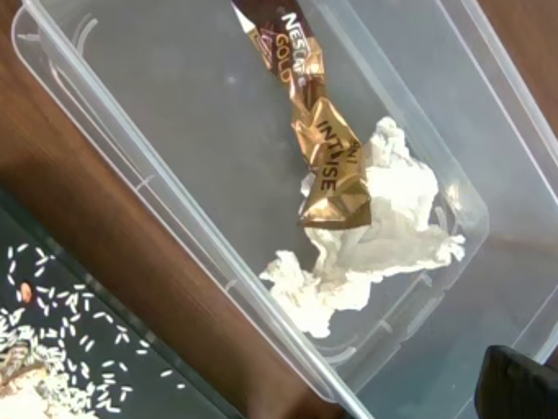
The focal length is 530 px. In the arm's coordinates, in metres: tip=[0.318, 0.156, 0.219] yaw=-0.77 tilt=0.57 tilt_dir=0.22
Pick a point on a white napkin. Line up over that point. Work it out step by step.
White napkin: pixel (378, 228)
Spot straight below the gripper: (91, 251)
Error right in the image ≈ 0.177 m
Error up in the image ≈ 0.014 m
Image right, in the arm's axes = (cos(yaw), sin(yaw)) = (cos(-0.77), sin(-0.77)) = (0.718, -0.696)
Image up, in the arm's axes = (-sin(yaw), cos(yaw)) = (0.696, 0.718)
Move = error right * image right + error up * image up = 0.177 * (0.718, -0.696) + 0.014 * (0.696, 0.718) = (0.137, -0.113) m
New position = tip + move = (0.318, 0.156) + (0.137, -0.113) = (0.455, 0.043) m
Length of the move = sqrt(0.137^2 + (-0.113)^2) = 0.178 m
Lined up already (within 0.02 m)? 0.178 >= 0.02, so no
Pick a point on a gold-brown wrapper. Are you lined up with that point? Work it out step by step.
Gold-brown wrapper: pixel (308, 115)
Spot straight below the gripper: (91, 251)
Error right in the image ≈ 0.124 m
Error up in the image ≈ 0.083 m
Image right, in the arm's axes = (cos(yaw), sin(yaw)) = (cos(-0.77), sin(-0.77)) = (0.718, -0.696)
Image up, in the arm's axes = (-sin(yaw), cos(yaw)) = (0.696, 0.718)
Move = error right * image right + error up * image up = 0.124 * (0.718, -0.696) + 0.083 * (0.696, 0.718) = (0.147, -0.027) m
New position = tip + move = (0.318, 0.156) + (0.147, -0.027) = (0.465, 0.129) m
Length of the move = sqrt(0.147^2 + (-0.027)^2) = 0.149 m
Lined up (within 0.02 m)? 0.149 >= 0.02, so no
